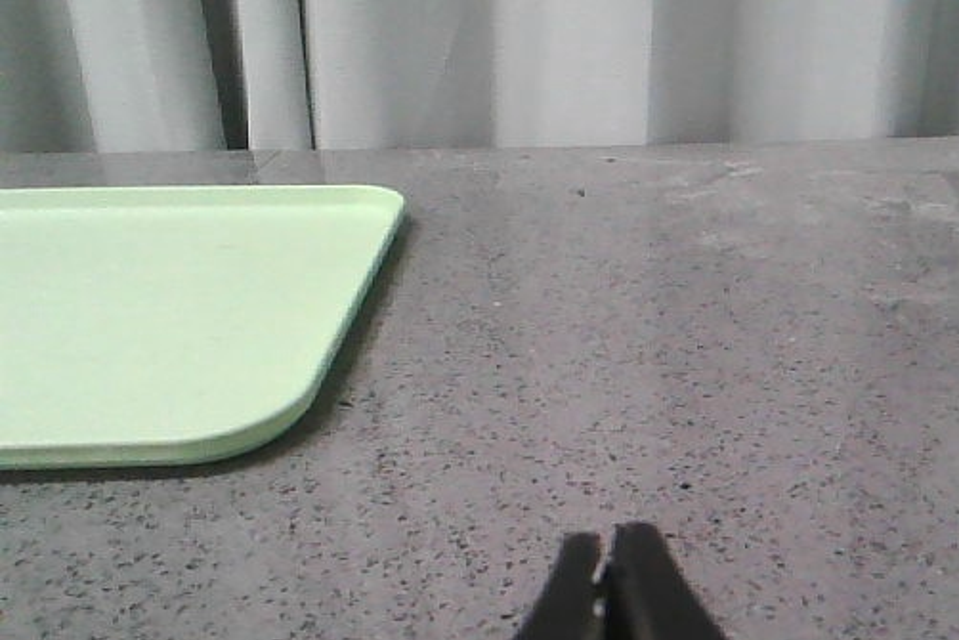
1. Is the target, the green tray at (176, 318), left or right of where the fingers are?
left
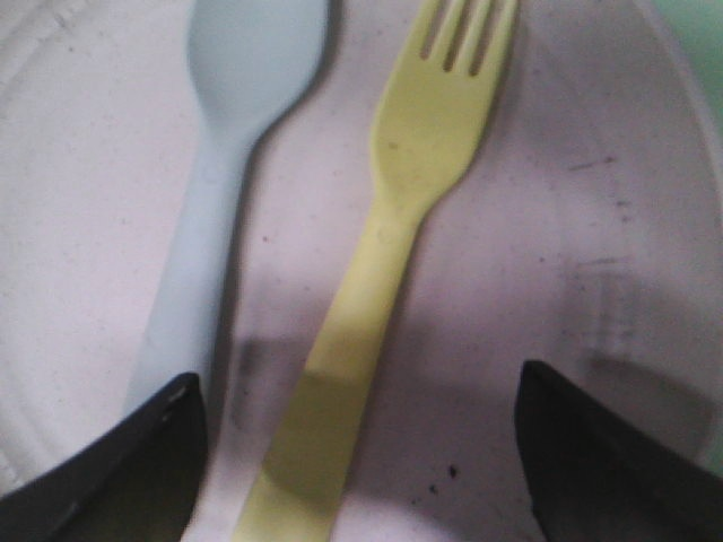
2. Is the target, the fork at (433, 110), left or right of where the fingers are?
right
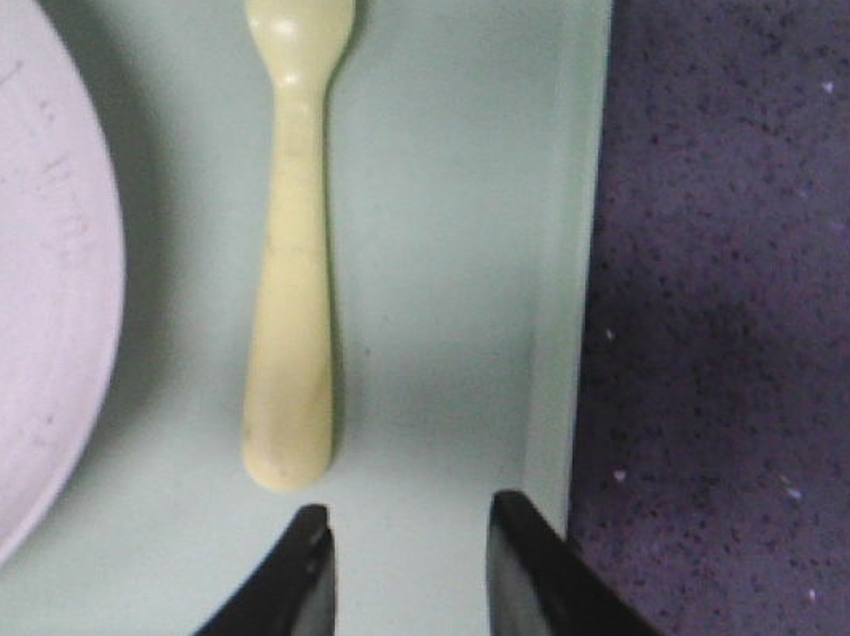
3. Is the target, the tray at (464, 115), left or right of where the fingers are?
right
